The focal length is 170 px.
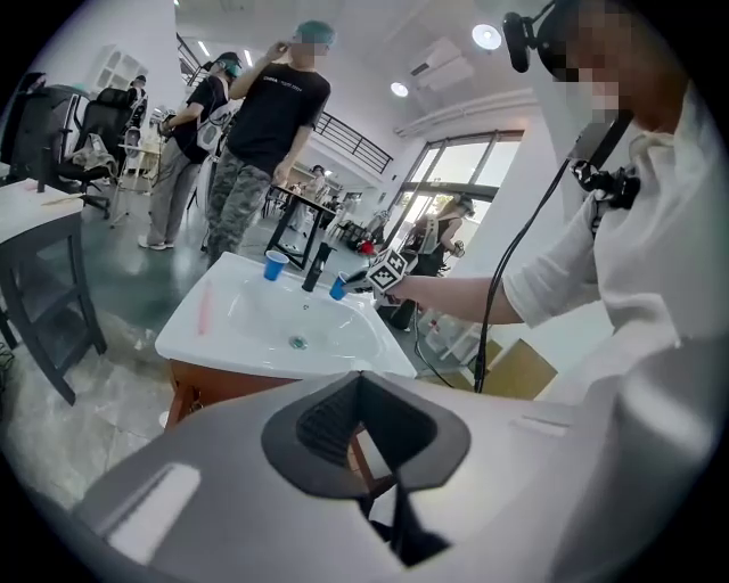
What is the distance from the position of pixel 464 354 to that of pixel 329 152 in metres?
5.979

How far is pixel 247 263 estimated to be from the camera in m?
0.494

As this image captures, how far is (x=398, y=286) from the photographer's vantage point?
444 millimetres

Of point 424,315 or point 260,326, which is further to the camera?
point 424,315

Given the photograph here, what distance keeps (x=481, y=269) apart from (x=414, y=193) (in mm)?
3063

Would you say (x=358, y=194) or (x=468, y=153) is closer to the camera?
(x=468, y=153)

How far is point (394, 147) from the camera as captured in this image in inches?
186.31

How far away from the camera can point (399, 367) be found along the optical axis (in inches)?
18.48

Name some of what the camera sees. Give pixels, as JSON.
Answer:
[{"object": "bystander", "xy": [268, 124]}]

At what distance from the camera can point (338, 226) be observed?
518.7 centimetres

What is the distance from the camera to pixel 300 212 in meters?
3.311

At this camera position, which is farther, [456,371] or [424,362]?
[456,371]

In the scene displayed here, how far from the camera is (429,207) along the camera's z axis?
12.280 ft

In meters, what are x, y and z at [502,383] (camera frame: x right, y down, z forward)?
(1.648, 1.113, 1.554)

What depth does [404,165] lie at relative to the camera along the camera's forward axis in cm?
466.5

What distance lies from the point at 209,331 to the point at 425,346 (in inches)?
79.32

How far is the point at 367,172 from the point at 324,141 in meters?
1.640

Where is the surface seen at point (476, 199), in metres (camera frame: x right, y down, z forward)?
(2.221, -1.760, 2.797)
